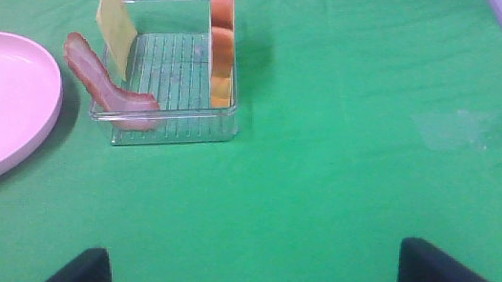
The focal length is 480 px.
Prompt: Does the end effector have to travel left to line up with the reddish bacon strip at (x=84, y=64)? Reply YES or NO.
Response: YES.

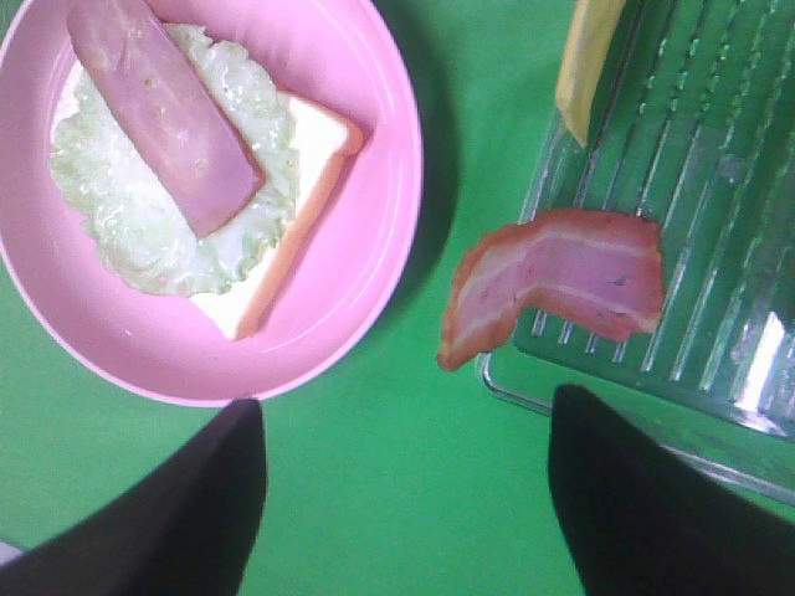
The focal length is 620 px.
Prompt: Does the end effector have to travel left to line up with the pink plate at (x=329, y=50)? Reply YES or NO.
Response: YES.

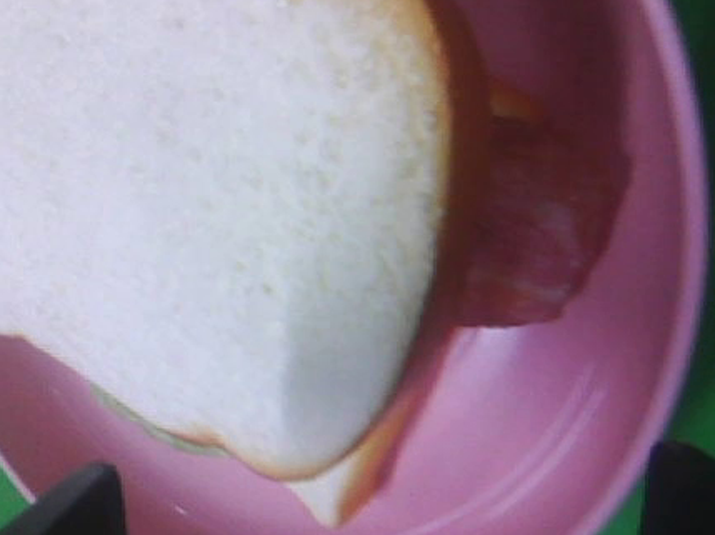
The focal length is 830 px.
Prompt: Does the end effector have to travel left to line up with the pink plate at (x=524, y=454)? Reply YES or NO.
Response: NO.

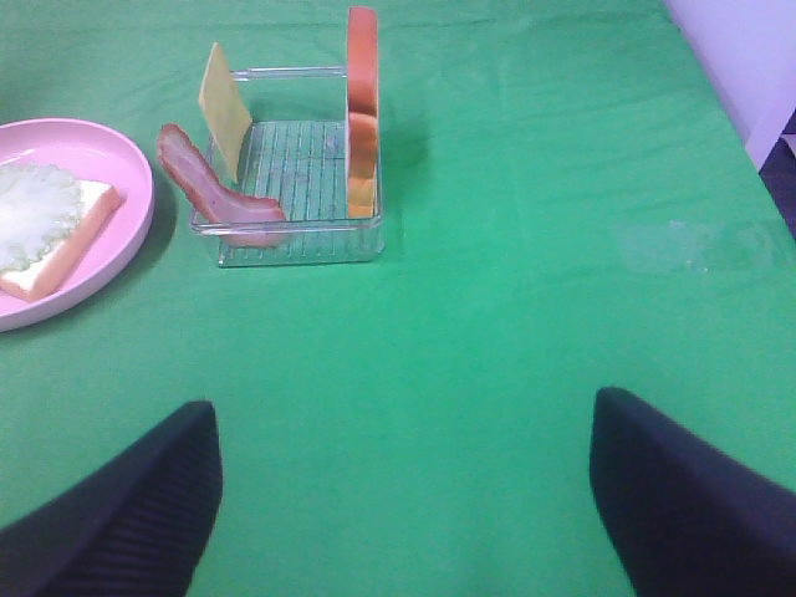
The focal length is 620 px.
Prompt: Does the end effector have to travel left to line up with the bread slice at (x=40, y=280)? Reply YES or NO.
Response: YES.

